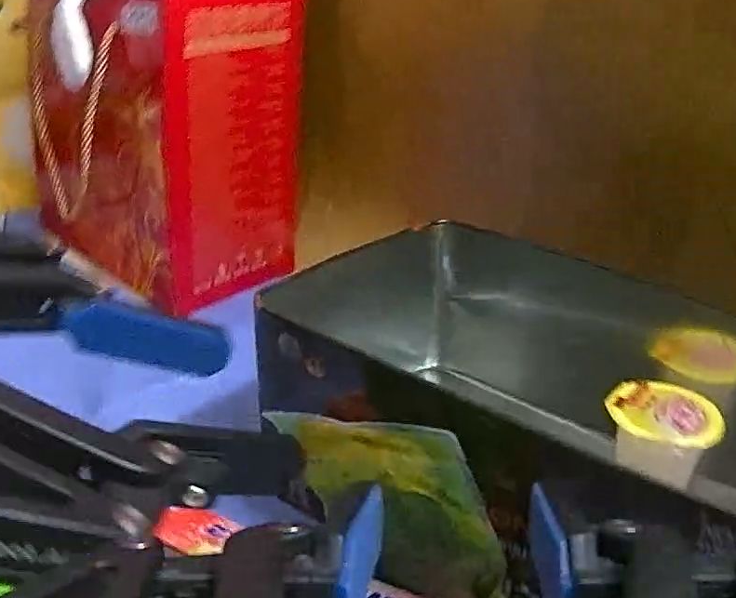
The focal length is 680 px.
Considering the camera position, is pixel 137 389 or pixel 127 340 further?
pixel 137 389

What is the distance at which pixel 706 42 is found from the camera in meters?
0.275

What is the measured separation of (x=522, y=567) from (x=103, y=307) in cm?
14.6

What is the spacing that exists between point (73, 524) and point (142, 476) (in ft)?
0.080

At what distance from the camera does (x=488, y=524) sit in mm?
195

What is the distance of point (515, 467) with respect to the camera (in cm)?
18.8

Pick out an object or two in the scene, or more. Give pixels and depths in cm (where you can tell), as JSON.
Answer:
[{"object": "red gift bag", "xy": [193, 136], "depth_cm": 36.8}, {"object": "open black tin", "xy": [565, 331]}, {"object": "green snack packet", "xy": [416, 489]}]

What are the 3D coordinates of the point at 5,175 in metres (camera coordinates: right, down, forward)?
(-0.303, -0.104, 0.514)

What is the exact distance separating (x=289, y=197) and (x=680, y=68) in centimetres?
24.9

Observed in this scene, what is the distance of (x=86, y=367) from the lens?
0.356 meters

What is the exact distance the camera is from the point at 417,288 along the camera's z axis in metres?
0.297

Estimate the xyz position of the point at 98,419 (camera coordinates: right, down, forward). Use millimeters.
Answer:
(-132, 57, 316)

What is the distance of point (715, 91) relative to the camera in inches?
11.06

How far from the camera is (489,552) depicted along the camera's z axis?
19.8 centimetres

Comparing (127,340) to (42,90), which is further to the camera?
(42,90)

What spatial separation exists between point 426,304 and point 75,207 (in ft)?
0.990

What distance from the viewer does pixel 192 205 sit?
387mm

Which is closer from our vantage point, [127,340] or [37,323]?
[37,323]
